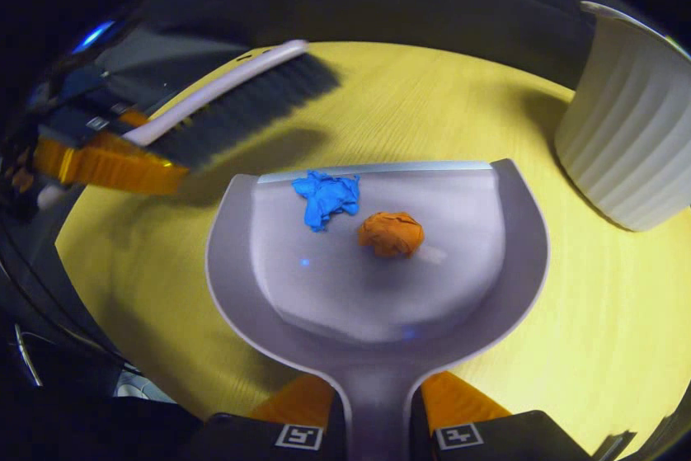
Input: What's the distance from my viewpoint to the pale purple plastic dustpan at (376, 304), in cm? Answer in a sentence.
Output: The pale purple plastic dustpan at (376, 304) has a depth from the camera of 14.4 cm.
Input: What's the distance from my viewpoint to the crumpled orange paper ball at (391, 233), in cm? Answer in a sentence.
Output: The crumpled orange paper ball at (391, 233) has a depth from the camera of 14.8 cm.
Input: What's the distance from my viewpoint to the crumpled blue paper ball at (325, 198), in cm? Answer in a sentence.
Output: The crumpled blue paper ball at (325, 198) has a depth from the camera of 16.4 cm.
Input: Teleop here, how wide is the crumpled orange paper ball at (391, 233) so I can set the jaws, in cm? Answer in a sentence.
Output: A gripper closing on the crumpled orange paper ball at (391, 233) needs an opening of about 3.8 cm.
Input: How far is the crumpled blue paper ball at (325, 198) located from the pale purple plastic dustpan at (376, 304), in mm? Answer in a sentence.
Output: Measured in 3D, the distance from the crumpled blue paper ball at (325, 198) to the pale purple plastic dustpan at (376, 304) is 81 mm.
